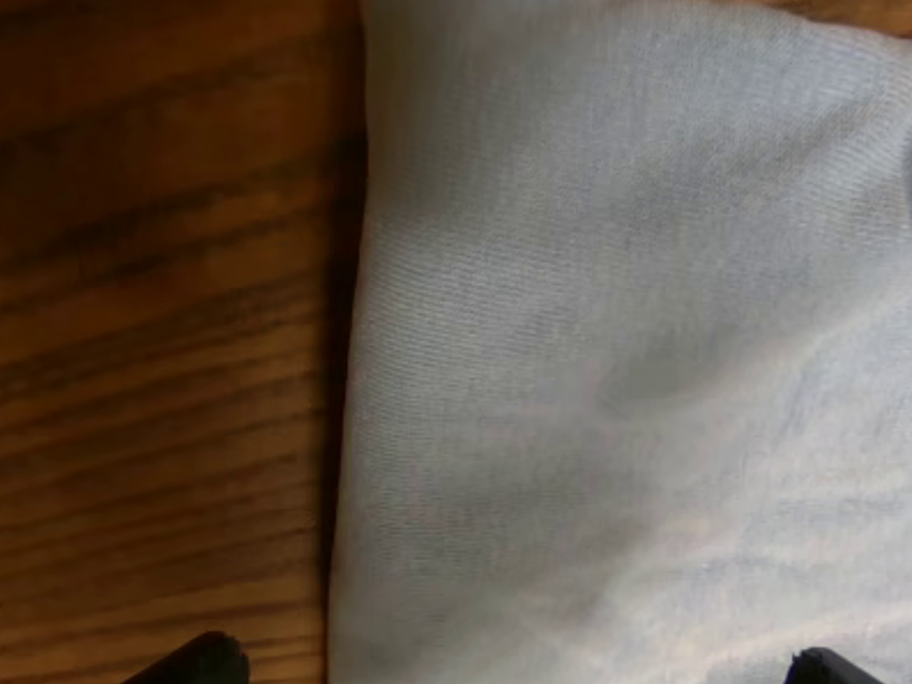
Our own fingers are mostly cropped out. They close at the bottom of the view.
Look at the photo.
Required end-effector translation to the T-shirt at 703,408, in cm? 3.2 cm right, 1.6 cm up, 4.5 cm forward.
